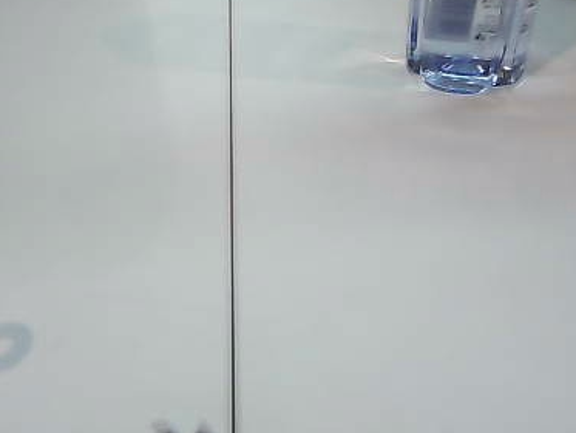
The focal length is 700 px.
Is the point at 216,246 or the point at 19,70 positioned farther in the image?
the point at 19,70

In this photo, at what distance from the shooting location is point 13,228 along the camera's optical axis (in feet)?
0.98

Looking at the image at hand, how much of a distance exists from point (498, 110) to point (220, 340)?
19.0cm

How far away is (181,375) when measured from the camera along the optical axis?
241 mm

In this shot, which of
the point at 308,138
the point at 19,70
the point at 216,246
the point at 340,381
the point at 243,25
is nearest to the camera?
the point at 340,381

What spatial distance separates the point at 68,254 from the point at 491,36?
0.747 feet

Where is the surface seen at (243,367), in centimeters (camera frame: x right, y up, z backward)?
(-1.5, -5.1, -24.3)

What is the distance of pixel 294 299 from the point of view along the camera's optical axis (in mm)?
265

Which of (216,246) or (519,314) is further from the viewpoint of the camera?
(216,246)

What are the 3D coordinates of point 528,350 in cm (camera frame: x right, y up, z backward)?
(8.1, -4.5, -24.5)

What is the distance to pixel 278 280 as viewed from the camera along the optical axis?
0.891 feet

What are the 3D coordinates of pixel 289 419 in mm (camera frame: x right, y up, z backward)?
(0, -64, -227)

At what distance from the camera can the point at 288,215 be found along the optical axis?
0.30 m

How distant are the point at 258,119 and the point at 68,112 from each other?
0.10m

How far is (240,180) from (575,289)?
0.471 feet

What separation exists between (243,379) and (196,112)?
16.7 centimetres

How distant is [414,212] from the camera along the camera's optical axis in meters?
0.30

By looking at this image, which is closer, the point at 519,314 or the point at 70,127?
the point at 519,314

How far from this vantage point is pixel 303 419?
0.745ft

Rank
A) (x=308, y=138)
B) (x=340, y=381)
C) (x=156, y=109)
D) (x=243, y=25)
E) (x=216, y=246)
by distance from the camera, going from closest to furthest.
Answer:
(x=340, y=381) → (x=216, y=246) → (x=308, y=138) → (x=156, y=109) → (x=243, y=25)

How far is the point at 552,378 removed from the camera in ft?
0.78

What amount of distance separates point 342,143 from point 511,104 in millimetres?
90

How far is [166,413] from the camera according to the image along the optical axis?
230 millimetres
